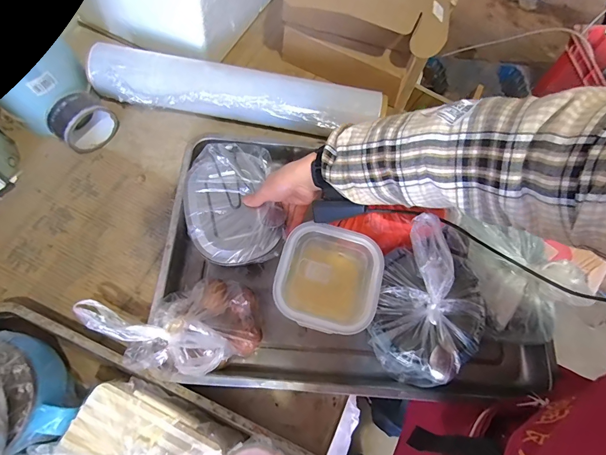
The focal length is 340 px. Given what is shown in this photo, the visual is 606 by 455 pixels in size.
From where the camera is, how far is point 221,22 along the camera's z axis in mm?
640

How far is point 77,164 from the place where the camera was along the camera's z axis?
58.8 cm

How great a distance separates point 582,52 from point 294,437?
5.336 ft

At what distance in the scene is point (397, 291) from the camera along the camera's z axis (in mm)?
465

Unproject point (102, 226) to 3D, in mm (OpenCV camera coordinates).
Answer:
(-327, -1, 553)

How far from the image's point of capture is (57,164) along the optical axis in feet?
1.92

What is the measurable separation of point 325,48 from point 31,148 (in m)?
0.58

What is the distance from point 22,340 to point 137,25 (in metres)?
0.57

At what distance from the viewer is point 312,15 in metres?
0.65

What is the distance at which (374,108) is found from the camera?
0.58 metres

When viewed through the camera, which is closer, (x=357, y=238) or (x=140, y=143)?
(x=357, y=238)

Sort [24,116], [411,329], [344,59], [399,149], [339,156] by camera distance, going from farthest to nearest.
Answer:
[344,59]
[24,116]
[411,329]
[339,156]
[399,149]

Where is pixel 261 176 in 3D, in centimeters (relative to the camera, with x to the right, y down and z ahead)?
(-6.5, -8.0, 53.5)

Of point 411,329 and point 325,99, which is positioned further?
point 325,99

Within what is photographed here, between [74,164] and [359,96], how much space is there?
50.7cm

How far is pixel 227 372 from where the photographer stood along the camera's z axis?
462 mm

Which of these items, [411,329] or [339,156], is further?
[411,329]

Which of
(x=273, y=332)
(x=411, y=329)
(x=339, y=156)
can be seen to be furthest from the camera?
(x=273, y=332)

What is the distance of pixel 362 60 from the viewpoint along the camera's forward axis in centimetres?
67.9

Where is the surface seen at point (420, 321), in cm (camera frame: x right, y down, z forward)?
(15.4, 12.4, 44.7)

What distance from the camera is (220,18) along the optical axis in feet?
2.07

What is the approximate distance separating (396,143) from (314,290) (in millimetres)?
220

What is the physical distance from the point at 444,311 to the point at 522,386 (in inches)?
7.52
